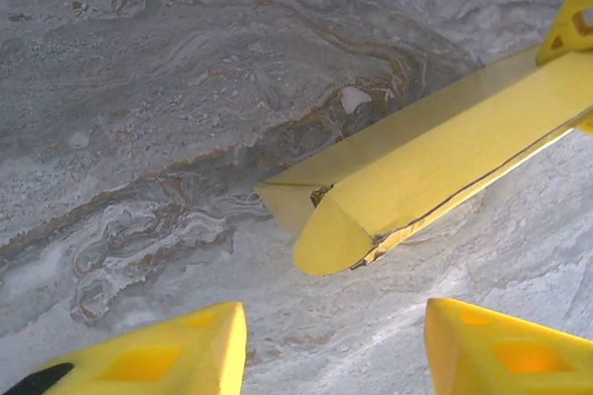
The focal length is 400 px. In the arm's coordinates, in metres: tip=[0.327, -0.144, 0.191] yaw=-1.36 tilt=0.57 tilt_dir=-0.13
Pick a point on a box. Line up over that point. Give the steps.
Box: pixel (434, 173)
Where the gripper would land: (278, 249)
Error right in the picture ≈ 0.037 m
Error up in the picture ≈ 0.038 m
Picture right, in the arm's axes = (cos(yaw), sin(yaw)) = (cos(-1.36), sin(-1.36)) = (0.209, -0.978)
Picture up, in the arm's axes = (-sin(yaw), cos(yaw)) = (0.978, 0.209)
Move = error right * picture right + error up * picture up = 0.037 * (0.209, -0.978) + 0.038 * (0.978, 0.209) = (0.045, -0.028) m
Target = tip + move = (0.327, -0.144) + (0.045, -0.028) = (0.372, -0.172) m
Length of the move = sqrt(0.045^2 + (-0.028)^2) = 0.053 m
Lined up to begin with (within 0.02 m)? 0.053 >= 0.02, so no
